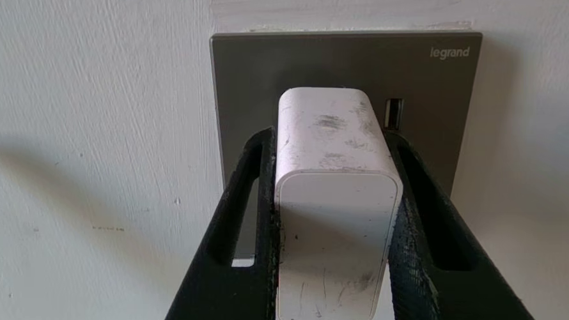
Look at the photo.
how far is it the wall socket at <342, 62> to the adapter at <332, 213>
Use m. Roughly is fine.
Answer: Approx. 0.06 m
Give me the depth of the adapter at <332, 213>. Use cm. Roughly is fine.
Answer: Approx. 10 cm
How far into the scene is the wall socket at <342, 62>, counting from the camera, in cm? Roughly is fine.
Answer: Approx. 14 cm
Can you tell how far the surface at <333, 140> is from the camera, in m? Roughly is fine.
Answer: Approx. 0.10 m
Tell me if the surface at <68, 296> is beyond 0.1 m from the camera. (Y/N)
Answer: Y
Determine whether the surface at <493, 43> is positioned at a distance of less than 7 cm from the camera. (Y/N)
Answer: N
